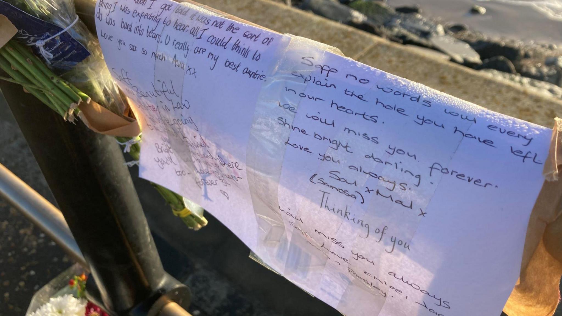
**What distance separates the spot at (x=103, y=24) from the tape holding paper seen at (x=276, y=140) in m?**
0.246

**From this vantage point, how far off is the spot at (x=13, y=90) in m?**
0.703

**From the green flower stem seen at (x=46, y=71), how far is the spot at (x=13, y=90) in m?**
0.073

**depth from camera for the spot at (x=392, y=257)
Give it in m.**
0.530

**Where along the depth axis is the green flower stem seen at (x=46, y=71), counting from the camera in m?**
0.659

